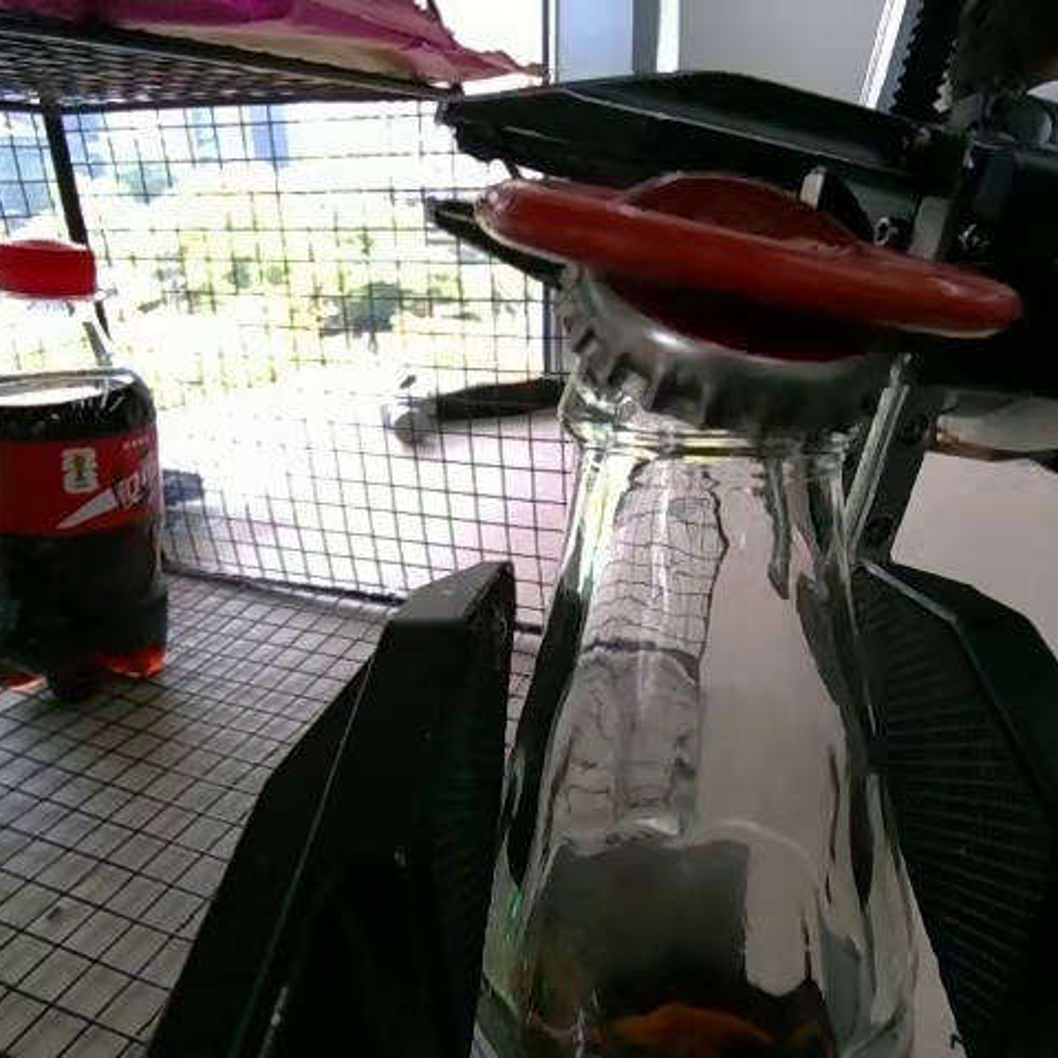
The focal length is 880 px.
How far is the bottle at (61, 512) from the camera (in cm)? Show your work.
Actual size ≈ 15.9 cm
Endpoints: (39, 240), (76, 697)
Apparent size = √((76 - 39)² + (697 - 240)²) = 458 px
Depth = focal length · actual size / apparent size = 880 · 15.9 / 458 = 30.6 cm
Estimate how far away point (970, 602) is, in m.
0.09
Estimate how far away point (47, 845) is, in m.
0.25
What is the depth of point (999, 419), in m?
0.14
